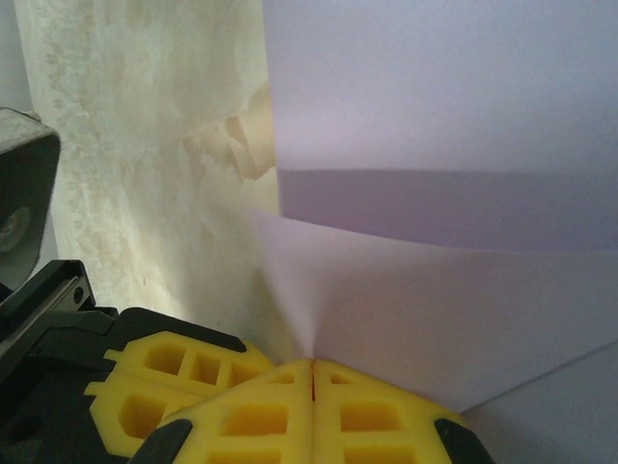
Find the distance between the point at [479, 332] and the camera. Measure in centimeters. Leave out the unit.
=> 6.9
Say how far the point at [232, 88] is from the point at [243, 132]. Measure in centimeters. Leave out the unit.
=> 1.5
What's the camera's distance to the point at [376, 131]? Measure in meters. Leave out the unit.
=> 0.080
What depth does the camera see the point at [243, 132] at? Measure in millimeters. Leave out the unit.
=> 119
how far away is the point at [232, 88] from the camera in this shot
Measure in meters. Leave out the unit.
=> 0.120
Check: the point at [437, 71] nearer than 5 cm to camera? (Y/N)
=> N
